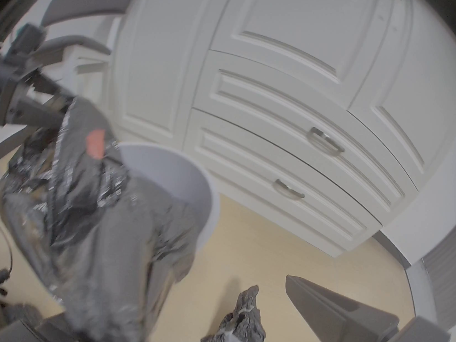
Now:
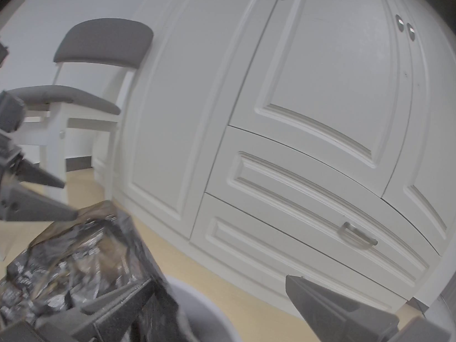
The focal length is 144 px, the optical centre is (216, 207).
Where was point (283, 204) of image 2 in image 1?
[258, 111]
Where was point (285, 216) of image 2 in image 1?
[260, 121]
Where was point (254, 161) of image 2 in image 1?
[232, 76]
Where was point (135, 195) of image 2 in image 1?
[130, 124]
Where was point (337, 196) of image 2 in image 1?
[305, 104]
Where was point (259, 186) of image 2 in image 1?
[238, 97]
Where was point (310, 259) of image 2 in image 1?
[285, 162]
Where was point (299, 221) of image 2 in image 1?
[272, 126]
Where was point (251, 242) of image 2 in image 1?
[233, 148]
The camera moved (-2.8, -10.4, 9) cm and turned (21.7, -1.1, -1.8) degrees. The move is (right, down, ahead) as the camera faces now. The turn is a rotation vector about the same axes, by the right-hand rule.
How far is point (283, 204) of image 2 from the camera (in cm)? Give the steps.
Same point in image 1: (258, 111)
Lens distortion: too large to triangulate
Depth ≈ 31.3 cm
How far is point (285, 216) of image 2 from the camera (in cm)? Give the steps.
Same point in image 1: (260, 121)
Lens distortion: too large to triangulate
Depth ≈ 31.6 cm
